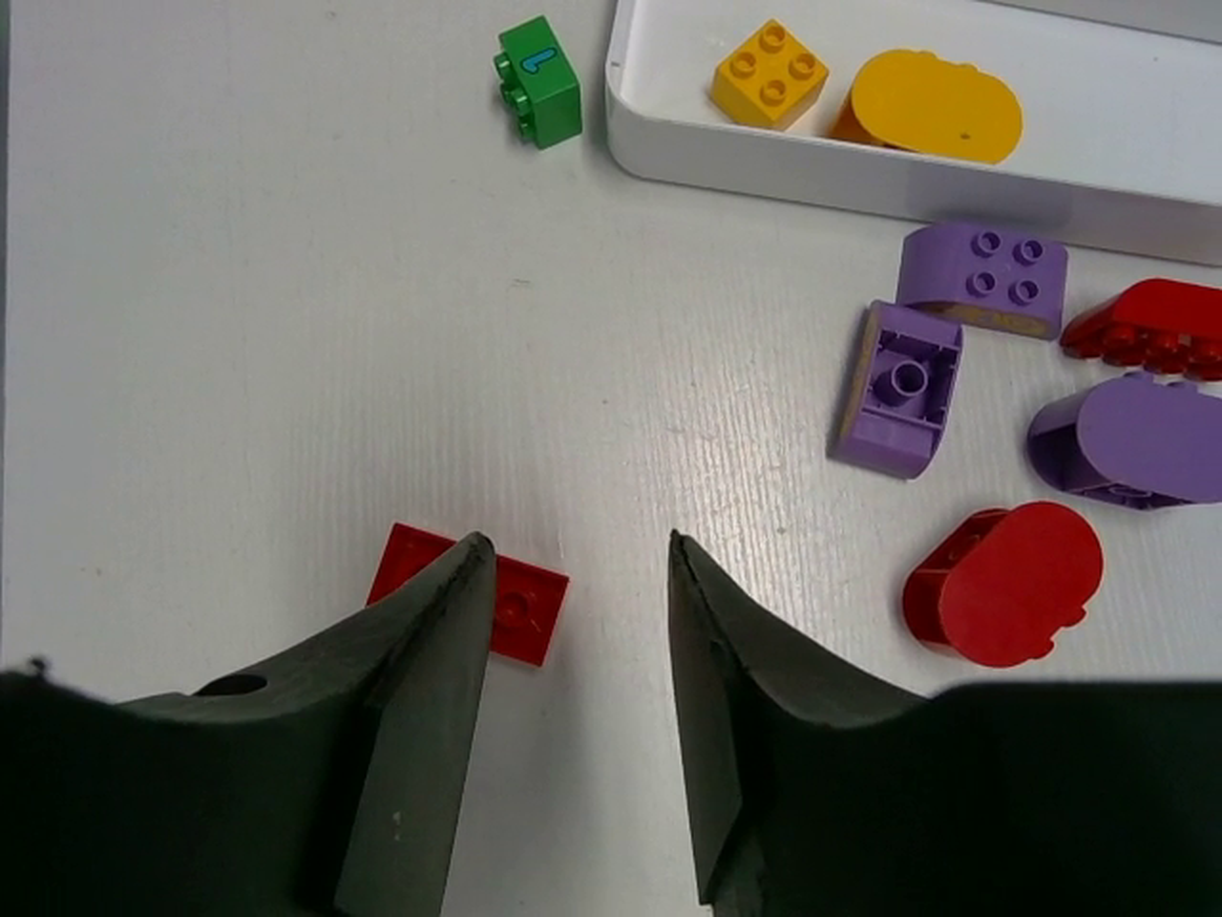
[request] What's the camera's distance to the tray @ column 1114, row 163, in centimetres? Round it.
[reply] 30 cm from the camera.
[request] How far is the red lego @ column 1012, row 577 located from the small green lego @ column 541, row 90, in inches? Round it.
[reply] roughly 9 in
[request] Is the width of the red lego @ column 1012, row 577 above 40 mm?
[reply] yes
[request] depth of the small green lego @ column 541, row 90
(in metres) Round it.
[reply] I'd estimate 0.27 m.
